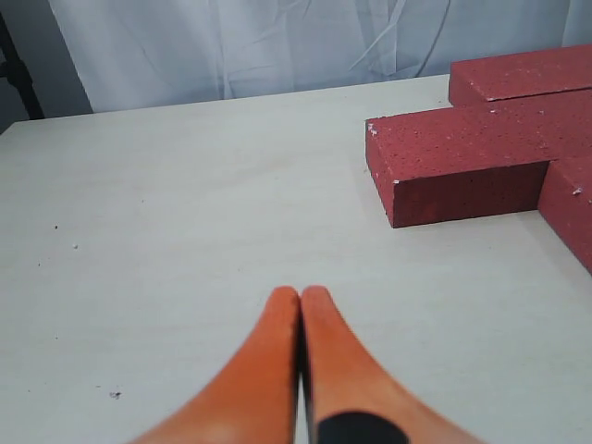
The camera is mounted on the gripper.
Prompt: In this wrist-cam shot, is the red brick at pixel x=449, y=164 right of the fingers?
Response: Yes.

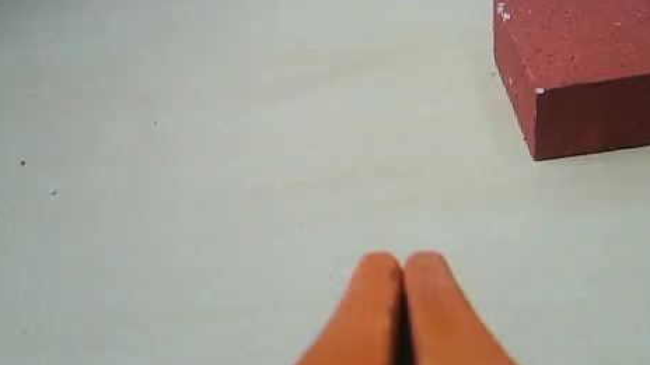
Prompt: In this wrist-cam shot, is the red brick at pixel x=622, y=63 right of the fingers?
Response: Yes.

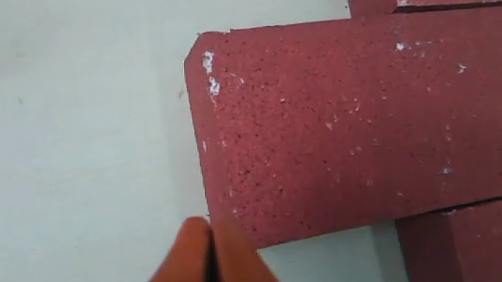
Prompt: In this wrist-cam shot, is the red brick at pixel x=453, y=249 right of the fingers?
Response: Yes.

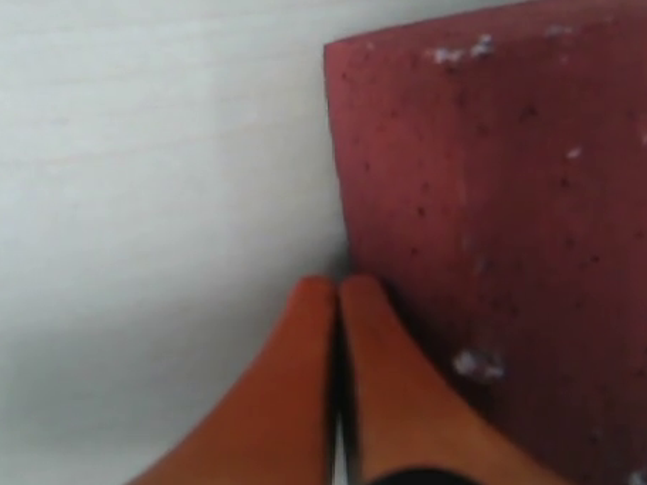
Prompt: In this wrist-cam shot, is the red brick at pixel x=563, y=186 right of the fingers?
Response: Yes.

